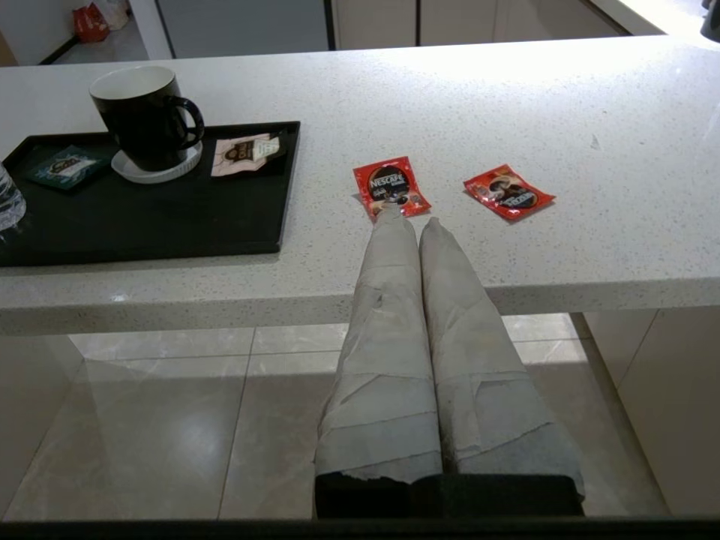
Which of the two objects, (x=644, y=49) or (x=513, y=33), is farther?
(x=513, y=33)

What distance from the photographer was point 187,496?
46.08 inches

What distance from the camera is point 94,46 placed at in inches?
148.84

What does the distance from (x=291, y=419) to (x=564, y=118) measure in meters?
0.997

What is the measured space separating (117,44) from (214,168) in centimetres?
398.0

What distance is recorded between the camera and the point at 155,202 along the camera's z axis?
0.539m

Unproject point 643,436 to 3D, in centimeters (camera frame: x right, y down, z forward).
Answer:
(68.1, 39.7, 112.5)

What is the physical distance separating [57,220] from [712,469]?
1157 mm

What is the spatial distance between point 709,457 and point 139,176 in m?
1.095

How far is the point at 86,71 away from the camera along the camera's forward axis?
85.3cm

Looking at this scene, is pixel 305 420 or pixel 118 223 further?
pixel 305 420

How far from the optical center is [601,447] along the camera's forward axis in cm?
117.8

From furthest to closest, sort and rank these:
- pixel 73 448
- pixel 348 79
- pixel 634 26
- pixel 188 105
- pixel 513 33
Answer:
pixel 513 33 → pixel 73 448 → pixel 634 26 → pixel 348 79 → pixel 188 105

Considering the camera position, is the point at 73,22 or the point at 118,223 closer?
the point at 118,223

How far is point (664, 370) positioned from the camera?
1033mm

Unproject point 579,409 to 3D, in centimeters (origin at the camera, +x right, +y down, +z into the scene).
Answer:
(58.4, 36.8, 125.6)

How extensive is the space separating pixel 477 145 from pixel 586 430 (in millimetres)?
944

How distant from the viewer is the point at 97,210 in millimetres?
536

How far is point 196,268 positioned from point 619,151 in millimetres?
497

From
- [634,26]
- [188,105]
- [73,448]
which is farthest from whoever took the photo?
[73,448]

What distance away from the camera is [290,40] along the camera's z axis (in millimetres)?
1961

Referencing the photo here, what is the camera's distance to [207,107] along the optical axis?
0.718 meters

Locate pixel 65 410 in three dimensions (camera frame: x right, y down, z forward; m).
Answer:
(-0.808, 0.387, 1.356)
